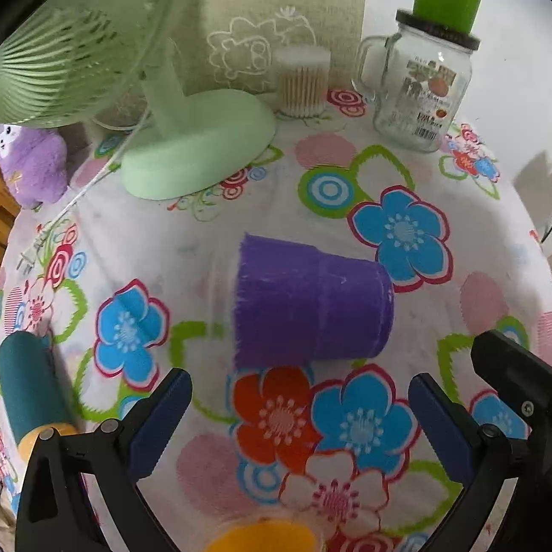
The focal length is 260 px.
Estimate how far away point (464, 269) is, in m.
0.17
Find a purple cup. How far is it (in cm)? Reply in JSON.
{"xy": [304, 303], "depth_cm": 10.5}
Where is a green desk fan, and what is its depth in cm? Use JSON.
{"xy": [212, 131], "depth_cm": 20.0}
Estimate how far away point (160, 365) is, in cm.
15.5
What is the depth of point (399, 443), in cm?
13.7
